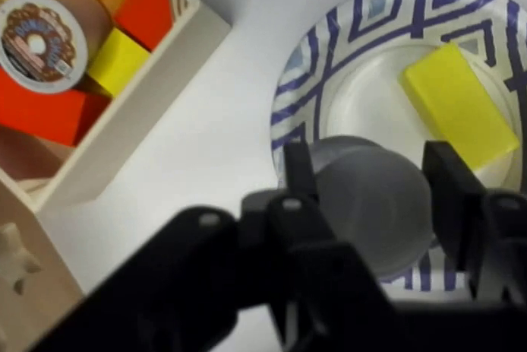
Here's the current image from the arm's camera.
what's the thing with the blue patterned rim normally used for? It's a plate, normally used for serving food.
Let's figure out how wide the yellow block near (460, 108) is. I need it in millimetres. A rough figure will do. Write numbers in words. thirty-one millimetres
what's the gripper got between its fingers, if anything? A rounded grey object
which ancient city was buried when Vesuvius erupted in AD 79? Pompeii was buried by that eruption, along with nearby Herculaneum.
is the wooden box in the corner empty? No, it has colored blocks and a round labeled item in it.
What length does the yellow block near (460, 108) have, in millimetres? A rough figure will do. Write numbers in words. fifty-nine millimetres
